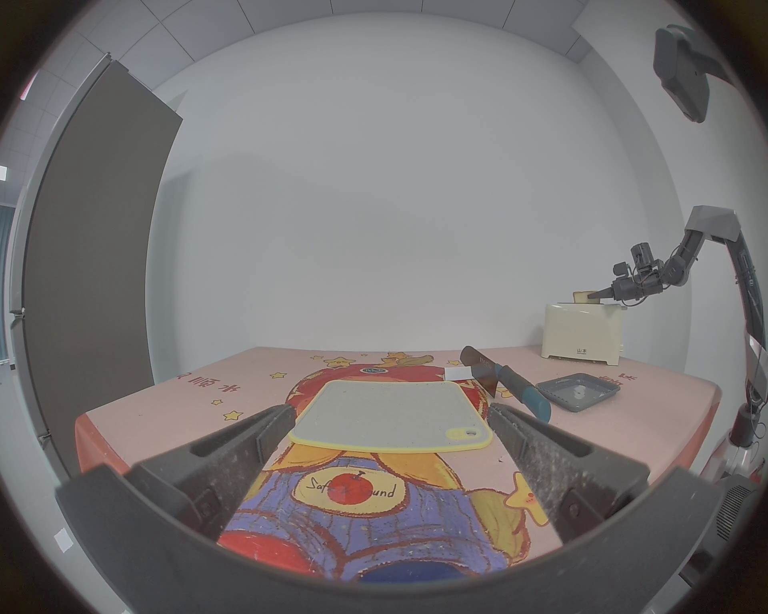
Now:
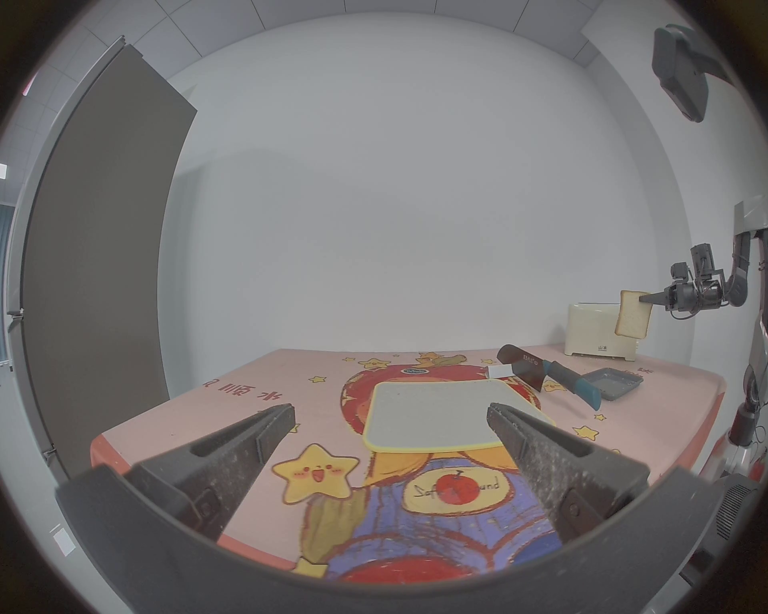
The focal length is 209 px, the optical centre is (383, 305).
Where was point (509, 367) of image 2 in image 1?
[469, 370]
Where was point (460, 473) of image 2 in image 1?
[361, 473]
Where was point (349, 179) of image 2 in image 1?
[322, 181]
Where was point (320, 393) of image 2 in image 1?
[273, 387]
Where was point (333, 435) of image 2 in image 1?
hidden
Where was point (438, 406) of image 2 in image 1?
[376, 406]
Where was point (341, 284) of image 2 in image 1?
[313, 284]
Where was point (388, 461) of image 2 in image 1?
[300, 452]
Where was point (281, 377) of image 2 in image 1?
[246, 372]
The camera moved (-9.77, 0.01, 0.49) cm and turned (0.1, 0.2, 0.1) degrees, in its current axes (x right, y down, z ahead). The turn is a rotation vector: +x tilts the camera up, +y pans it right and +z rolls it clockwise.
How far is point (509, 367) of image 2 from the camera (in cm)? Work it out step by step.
In image 1: (469, 370)
Lens distortion: too large to triangulate
Depth by eye ≈ 40.3 cm
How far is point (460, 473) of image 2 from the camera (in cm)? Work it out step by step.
In image 1: (361, 473)
Lens distortion: too large to triangulate
Depth by eye ≈ 16.5 cm
